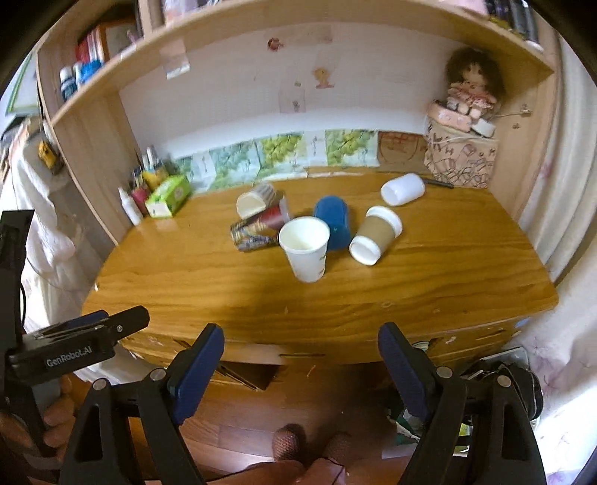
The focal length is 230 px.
| closer: the spot at pixel [302, 65] or the spot at pixel [220, 404] | spot at pixel [302, 65] |
| depth at the spot at pixel [210, 153] (centimetres) | 63.3 |
| the spot at pixel [316, 146] behind the spot at pixel [336, 108] (depth) (centimetres) | 9.7 |
| the spot at pixel [481, 193] observed depth (centimetres) | 49.5 |
| sensor-to-spot at pixel [400, 210] distance (centimetres) | 46.9 |
| the spot at pixel [220, 404] → the spot at pixel [302, 65] length (centimetres) | 130.8 |
